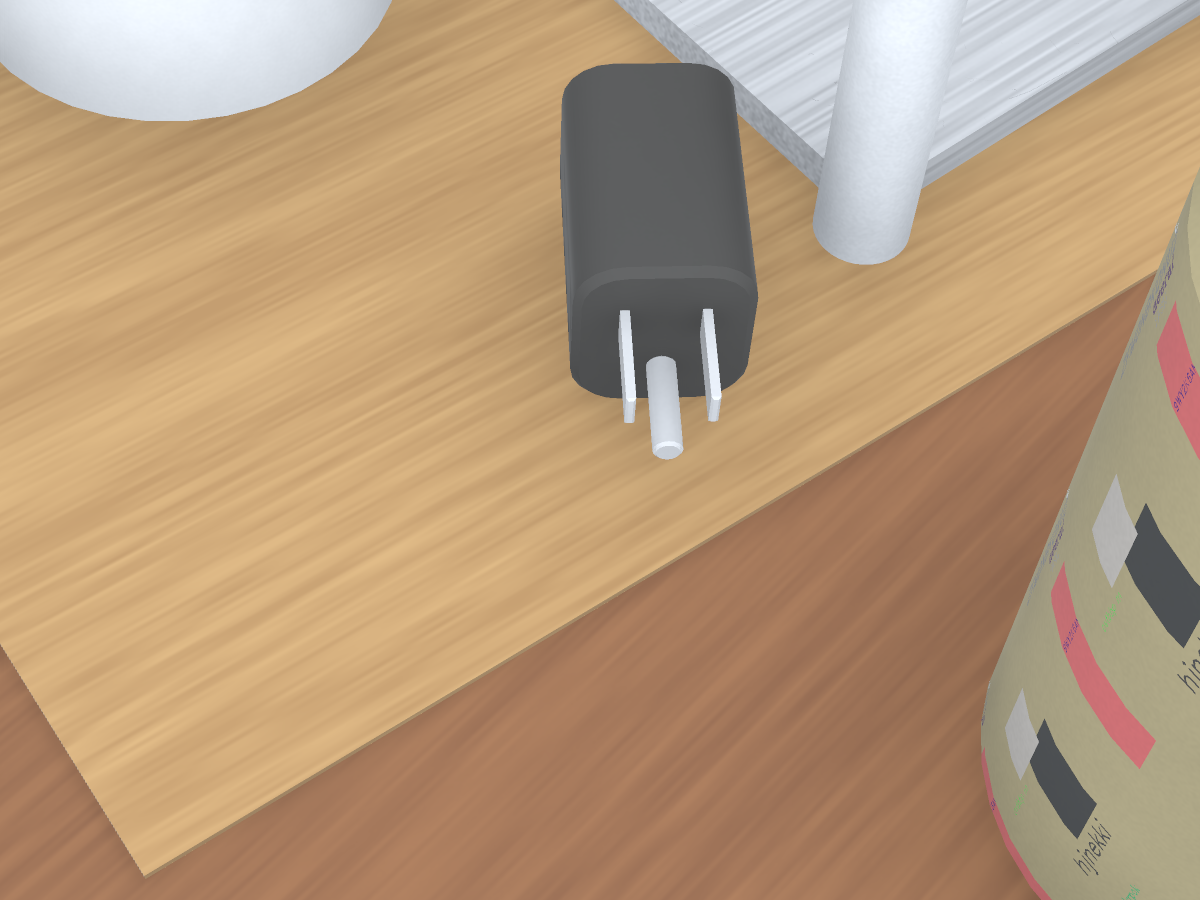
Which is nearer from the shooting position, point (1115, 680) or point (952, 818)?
point (1115, 680)

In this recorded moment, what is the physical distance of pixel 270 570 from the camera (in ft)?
1.05

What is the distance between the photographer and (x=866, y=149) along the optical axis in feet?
1.10

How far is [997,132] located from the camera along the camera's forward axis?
1.220ft

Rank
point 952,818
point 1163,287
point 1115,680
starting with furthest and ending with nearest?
1. point 952,818
2. point 1115,680
3. point 1163,287

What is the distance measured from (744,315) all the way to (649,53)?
3.23 inches

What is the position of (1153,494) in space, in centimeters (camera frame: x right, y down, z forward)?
(5.9, 0.5, 22.4)

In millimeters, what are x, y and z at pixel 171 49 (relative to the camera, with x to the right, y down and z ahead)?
(-73, -68, 356)

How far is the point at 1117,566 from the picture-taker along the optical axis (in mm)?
237

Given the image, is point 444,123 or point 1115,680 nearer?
point 1115,680

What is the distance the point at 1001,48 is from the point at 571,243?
10.2 cm

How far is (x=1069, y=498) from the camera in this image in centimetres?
25.9

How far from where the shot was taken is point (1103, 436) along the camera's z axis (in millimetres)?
241

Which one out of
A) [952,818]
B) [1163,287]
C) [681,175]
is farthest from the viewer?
[681,175]

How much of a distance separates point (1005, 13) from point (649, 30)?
0.07 meters

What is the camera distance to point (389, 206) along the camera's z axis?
361 millimetres

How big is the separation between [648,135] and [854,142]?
0.03m

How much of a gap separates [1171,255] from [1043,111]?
0.17m

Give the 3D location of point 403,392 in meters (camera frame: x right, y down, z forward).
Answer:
(-0.032, -0.009, 0.339)

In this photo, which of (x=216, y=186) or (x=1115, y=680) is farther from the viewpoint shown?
(x=216, y=186)

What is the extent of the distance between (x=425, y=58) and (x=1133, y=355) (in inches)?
7.34

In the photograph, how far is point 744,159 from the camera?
370 millimetres

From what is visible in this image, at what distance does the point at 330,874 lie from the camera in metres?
0.29
